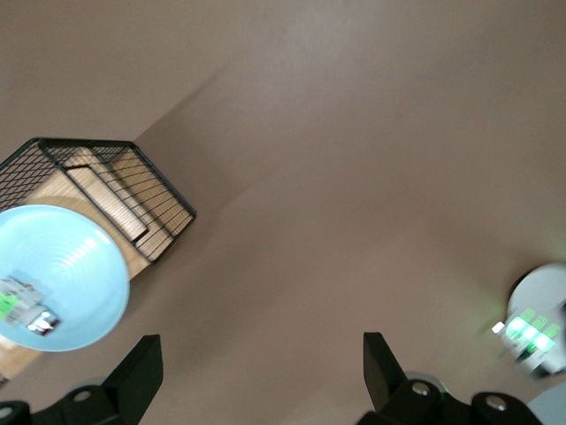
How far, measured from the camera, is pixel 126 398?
0.116m

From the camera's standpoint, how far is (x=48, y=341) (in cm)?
40.4

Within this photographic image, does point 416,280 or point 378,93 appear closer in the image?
point 378,93

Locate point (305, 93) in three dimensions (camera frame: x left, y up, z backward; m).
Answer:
(-0.033, 0.193, -0.549)

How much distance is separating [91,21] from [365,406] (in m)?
0.832

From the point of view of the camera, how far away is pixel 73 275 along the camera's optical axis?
15.81 inches

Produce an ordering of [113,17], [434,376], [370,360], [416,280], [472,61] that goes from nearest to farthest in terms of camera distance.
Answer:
[370,360] < [113,17] < [472,61] < [416,280] < [434,376]

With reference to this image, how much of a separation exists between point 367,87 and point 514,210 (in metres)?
0.353

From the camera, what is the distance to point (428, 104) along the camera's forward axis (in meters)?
0.567

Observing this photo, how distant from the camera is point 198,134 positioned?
551 millimetres

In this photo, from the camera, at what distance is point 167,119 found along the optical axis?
0.542m

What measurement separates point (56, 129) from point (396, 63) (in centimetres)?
55.1

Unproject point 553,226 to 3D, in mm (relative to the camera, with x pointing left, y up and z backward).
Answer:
(-499, -23, -631)

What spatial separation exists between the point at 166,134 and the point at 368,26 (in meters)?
0.361

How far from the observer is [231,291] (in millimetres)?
614

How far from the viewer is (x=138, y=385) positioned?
0.409 ft

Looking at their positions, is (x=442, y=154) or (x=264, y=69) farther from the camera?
(x=442, y=154)

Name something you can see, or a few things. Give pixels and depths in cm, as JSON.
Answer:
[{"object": "button", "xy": [22, 305], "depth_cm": 39.0}, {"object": "plate", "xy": [71, 266], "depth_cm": 39.8}]
